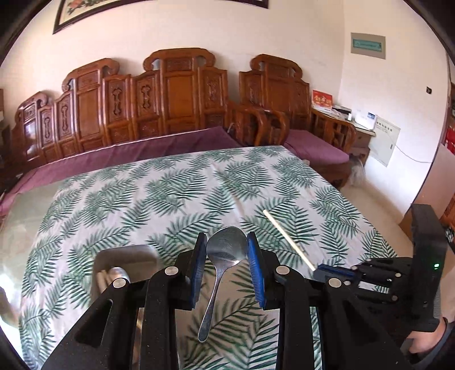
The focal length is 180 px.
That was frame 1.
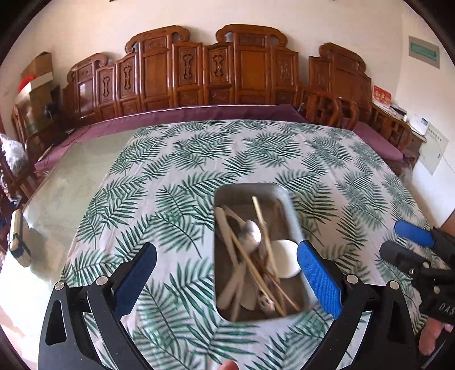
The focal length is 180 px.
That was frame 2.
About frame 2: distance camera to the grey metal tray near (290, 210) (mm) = 264
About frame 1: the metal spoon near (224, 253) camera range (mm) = 123
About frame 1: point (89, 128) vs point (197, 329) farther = point (89, 128)
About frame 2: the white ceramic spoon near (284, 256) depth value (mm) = 229
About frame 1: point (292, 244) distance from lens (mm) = 330
